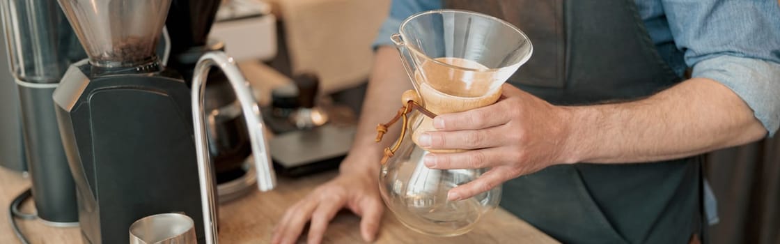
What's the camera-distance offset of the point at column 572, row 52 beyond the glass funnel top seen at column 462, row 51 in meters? Estimated 0.26 m.
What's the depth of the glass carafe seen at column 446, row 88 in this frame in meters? About 1.08 m from the camera.
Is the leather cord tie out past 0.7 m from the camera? yep
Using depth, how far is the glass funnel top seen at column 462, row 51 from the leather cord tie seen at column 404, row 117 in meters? The distance is about 0.10 m.
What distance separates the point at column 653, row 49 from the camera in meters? I'd estimate 1.41 m.
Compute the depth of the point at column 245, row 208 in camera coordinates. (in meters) 1.40 m or so.
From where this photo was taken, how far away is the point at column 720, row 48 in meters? Its depth is about 1.31 m.
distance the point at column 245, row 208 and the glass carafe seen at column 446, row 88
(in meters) roughly 0.41 m
